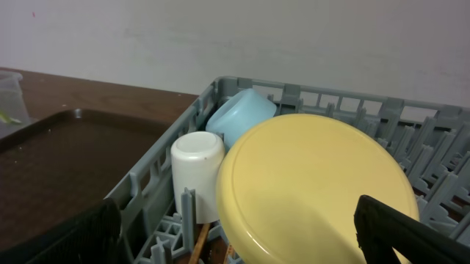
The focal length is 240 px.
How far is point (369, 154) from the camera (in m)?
0.230
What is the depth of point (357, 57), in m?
0.526
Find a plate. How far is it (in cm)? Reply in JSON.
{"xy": [316, 187], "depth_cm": 21.0}
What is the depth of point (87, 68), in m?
0.683
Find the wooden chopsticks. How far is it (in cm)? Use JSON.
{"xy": [197, 246], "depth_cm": 24.8}
